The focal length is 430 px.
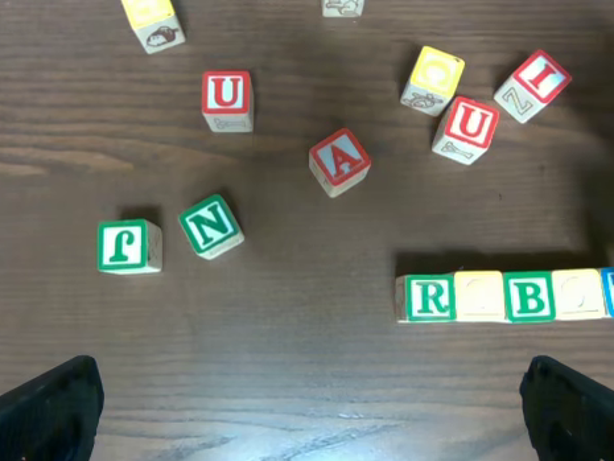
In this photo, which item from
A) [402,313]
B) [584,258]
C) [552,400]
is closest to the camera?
[552,400]

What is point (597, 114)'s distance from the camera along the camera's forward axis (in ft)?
1.02

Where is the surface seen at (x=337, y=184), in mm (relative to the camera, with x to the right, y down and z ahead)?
(19, -29, 268)

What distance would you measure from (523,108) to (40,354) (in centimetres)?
36.3

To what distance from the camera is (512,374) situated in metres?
0.28

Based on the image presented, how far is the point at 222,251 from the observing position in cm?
28.1

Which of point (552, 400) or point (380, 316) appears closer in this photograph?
point (552, 400)

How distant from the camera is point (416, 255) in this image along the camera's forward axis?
0.955 ft

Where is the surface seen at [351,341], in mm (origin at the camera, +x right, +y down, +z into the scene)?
(29, 73, 281)

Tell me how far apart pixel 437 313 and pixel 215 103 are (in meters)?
0.19

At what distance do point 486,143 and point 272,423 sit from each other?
225 mm

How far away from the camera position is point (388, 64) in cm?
31.5

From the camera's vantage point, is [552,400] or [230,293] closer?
[552,400]

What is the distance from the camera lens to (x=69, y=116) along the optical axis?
1.000ft

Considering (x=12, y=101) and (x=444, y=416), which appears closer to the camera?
(x=444, y=416)

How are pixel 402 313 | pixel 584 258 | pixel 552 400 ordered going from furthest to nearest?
1. pixel 584 258
2. pixel 402 313
3. pixel 552 400

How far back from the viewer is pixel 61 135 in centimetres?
30.2

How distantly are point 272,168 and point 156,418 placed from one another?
0.590 ft

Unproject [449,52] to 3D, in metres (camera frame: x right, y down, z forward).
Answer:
(0.106, -0.132, 0.317)

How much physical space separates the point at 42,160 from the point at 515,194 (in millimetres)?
332

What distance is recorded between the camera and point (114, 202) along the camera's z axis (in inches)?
11.60

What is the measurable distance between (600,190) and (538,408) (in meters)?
0.28

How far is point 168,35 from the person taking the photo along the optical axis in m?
0.30
